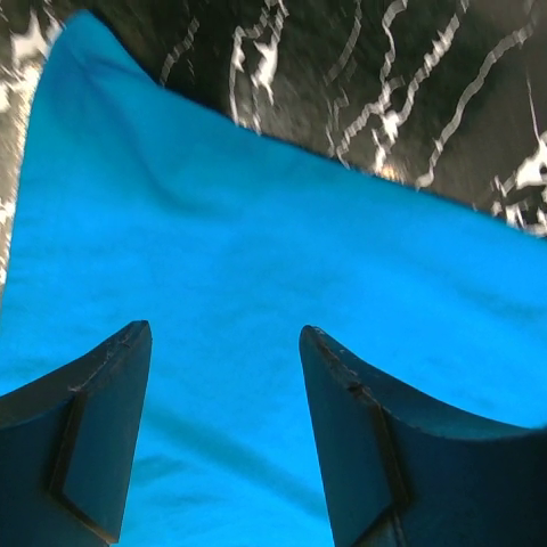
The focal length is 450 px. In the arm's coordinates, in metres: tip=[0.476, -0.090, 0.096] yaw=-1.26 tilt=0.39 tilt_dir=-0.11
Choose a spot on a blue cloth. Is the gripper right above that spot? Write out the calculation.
Blue cloth: pixel (188, 222)
Going straight down, the gripper lands at: (201, 237)
Gap right in the picture ≈ -0.006 m
Gap up in the picture ≈ 0.008 m
Picture right, in the arm's axes = (cos(yaw), sin(yaw)) = (cos(-1.26), sin(-1.26)) = (0.306, -0.952)
Picture up, in the arm's axes = (-sin(yaw), cos(yaw)) = (0.952, 0.306)
Move = gap right * picture right + gap up * picture up = -0.006 * (0.306, -0.952) + 0.008 * (0.952, 0.306) = (0.006, 0.008) m
Goal = tip + move = (0.476, -0.090) + (0.006, 0.008) = (0.482, -0.082) m
Length of the move = sqrt(0.006^2 + 0.008^2) = 0.010 m
Lined up (within 0.02 m)? 0.010 < 0.02, so yes
